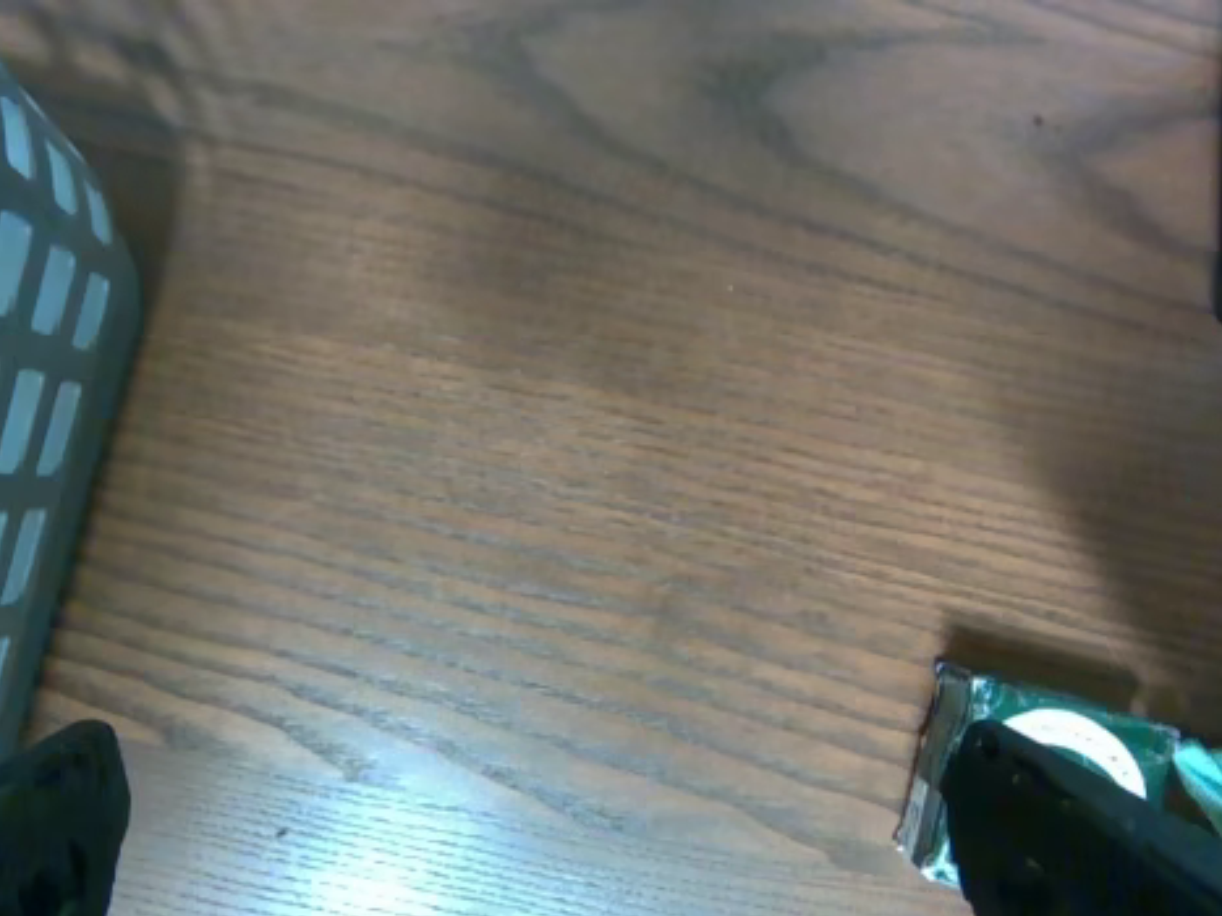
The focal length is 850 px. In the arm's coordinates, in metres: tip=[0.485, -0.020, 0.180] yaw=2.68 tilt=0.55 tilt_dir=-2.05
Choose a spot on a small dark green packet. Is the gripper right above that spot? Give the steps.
Small dark green packet: pixel (1116, 744)
Where the gripper would land: (517, 627)
Gap right in the picture ~ 0.177 m
Gap up in the picture ~ -0.029 m
Picture right, in the arm's axes = (cos(yaw), sin(yaw)) = (cos(2.68), sin(2.68)) = (-0.895, 0.445)
Picture up, in the arm's axes = (-sin(yaw), cos(yaw)) = (-0.445, -0.895)
Move = gap right * picture right + gap up * picture up = 0.177 * (-0.895, 0.445) + (-0.029) * (-0.445, -0.895) = (-0.146, 0.105) m
Target = tip + move = (0.485, -0.020) + (-0.146, 0.105) = (0.339, 0.085) m
Distance to move = sqrt((-0.146)**2 + 0.105**2) = 0.180 m
Lined up (within 0.02 m)? 0.180 >= 0.02, so no
